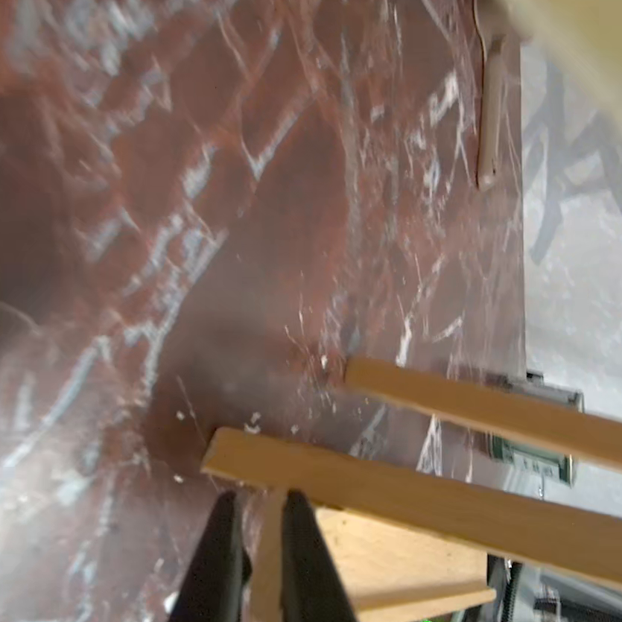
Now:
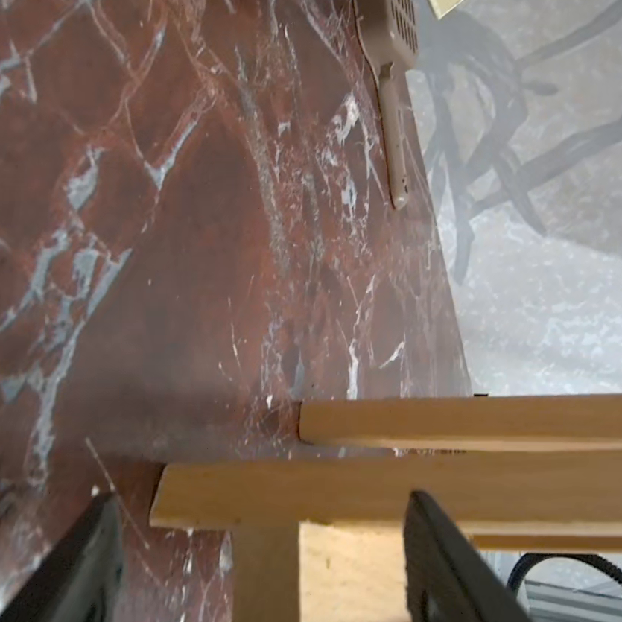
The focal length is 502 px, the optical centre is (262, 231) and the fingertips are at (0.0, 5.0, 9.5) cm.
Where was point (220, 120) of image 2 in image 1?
[318, 112]
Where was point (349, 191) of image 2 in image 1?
[433, 173]
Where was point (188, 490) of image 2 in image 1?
[234, 453]
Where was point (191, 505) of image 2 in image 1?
[235, 465]
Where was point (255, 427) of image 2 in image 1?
[308, 382]
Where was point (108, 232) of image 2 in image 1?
[211, 216]
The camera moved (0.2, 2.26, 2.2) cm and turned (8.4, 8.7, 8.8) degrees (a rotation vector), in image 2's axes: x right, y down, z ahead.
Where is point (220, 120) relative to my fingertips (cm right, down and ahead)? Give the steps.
In image 1: (318, 112)
Lens distortion: small
Corrected for the turn = (318, 112) rotated by (-8.4, -8.7, -8.8) degrees = (228, 187)
Parallax in y = 187 − 120 = 67 px
Pixels from centre = 187 − 231 = -44 px
Depth = (focal length × move down − pixels from centre × move ahead) / parallax = (502 × 2.26 − (-44) × 2.2) / 67 = (1134.52 − (-96.8)) / 67 = 1231.32 / 67 = 18.4 cm
Right of the camera ≈ -1.5 cm
Down from the camera ≈ -3.8 cm
From the fingertips = (right, down, depth) − fingertips = (-1.5, -3.8, 18.4) − (0.0, 5.0, 9.5) = (-1.5, -8.8, 8.9) cm
If I closed now, would that point be between the fingertips? no
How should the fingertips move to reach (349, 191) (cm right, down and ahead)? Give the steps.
In image 1: (433, 173)
Lens distortion: small
Corrected for the turn = (433, 173) rotated by (-8.4, -8.7, -8.8) degrees = (346, 229)
Parallax in y = 229 − 191 = 38 px
Pixels from centre = 229 − 231 = -2 px
Depth = (focal length × move down − pixels from centre × move ahead) / parallax = (502 × 2.26 − (-2) × 2.2) / 38 = (1134.52 − (-4.4)) / 38 = 1138.92 / 38 = 30.0 cm
Right of the camera ≈ 5.3 cm
Down from the camera ≈ -2.2 cm
From the fingertips = (right, down, depth) − fingertips = (5.3, -2.2, 30.0) − (0.0, 5.0, 9.5) = (5.3, -7.2, 20.5) cm
If I closed now, would that point be between the fingertips? no
